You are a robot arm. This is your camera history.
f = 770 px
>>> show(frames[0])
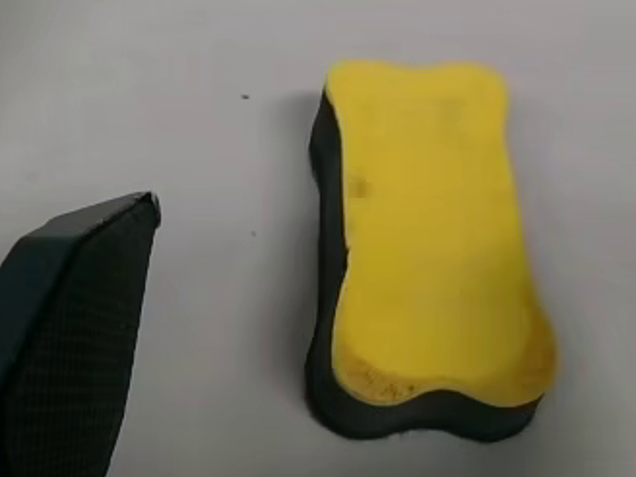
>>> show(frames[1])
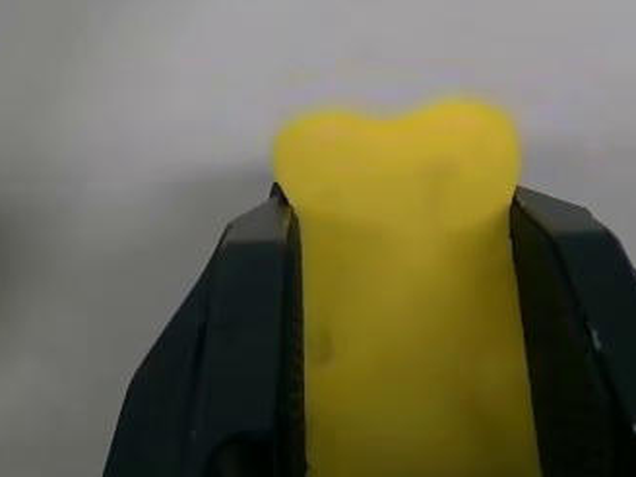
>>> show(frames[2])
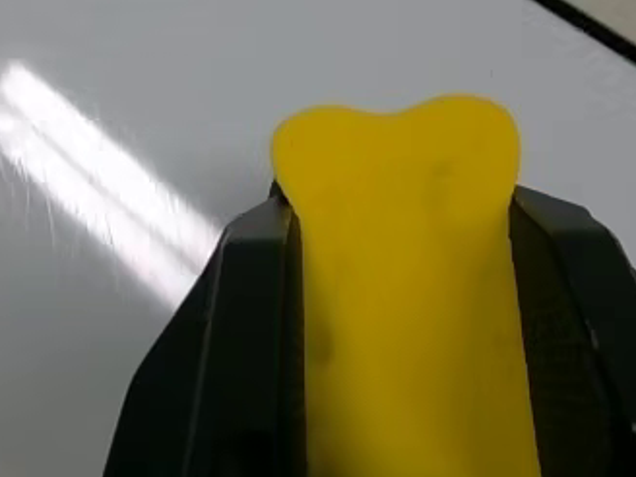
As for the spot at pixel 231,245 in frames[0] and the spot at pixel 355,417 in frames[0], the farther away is the spot at pixel 231,245 in frames[0].
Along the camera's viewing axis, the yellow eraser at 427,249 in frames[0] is 12 cm out.
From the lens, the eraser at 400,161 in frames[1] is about 10 cm away.
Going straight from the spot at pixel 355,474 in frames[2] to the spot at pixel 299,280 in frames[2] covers 2 cm.
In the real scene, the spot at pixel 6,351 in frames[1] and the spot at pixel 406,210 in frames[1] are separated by 5 cm, point to point.
